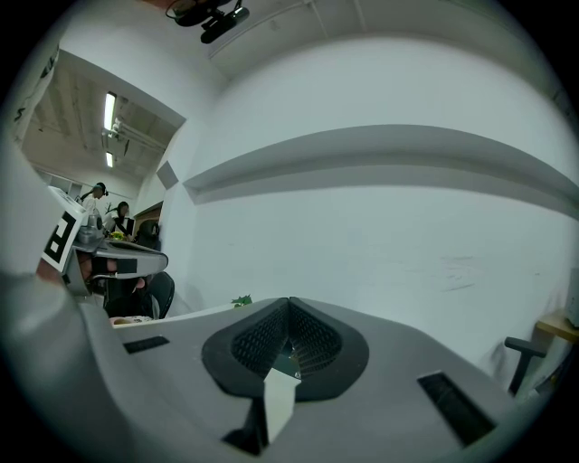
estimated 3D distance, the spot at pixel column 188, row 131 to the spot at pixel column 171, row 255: 1153 millimetres.
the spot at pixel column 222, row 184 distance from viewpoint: 928 millimetres.
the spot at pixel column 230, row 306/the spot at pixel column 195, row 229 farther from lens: The spot at pixel column 195, row 229.
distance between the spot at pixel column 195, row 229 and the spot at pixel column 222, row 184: 443 millimetres.
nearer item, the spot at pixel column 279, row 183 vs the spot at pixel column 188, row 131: The spot at pixel column 279, row 183.
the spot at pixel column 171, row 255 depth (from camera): 924 millimetres.
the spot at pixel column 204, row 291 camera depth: 831 millimetres.
